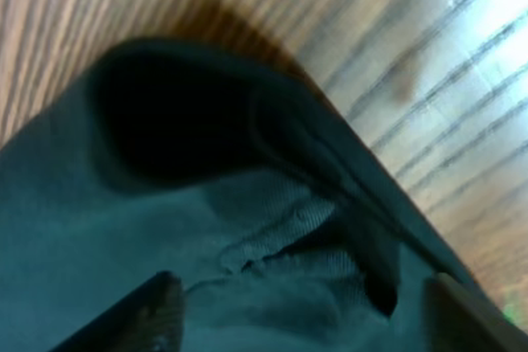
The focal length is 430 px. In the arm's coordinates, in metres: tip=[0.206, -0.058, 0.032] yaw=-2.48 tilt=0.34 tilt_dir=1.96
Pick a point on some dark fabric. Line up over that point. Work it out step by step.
Dark fabric: pixel (188, 171)
Where the gripper would land: (311, 190)
Gap right in the image ~ -0.034 m
Gap up in the image ~ 0.006 m
Image right, in the arm's axes = (cos(yaw), sin(yaw)) = (cos(-2.48), sin(-2.48)) = (-0.789, -0.614)
Image up, in the arm's axes = (-sin(yaw), cos(yaw)) = (0.614, -0.789)
Move = gap right * image right + gap up * image up = -0.034 * (-0.789, -0.614) + 0.006 * (0.614, -0.789) = (0.031, 0.016) m
New position = tip + move = (0.206, -0.058) + (0.031, 0.016) = (0.237, -0.042) m
Distance to move = sqrt(0.031**2 + 0.016**2) = 0.035 m
Lined up already (within 0.02 m)? 0.035 >= 0.02, so no
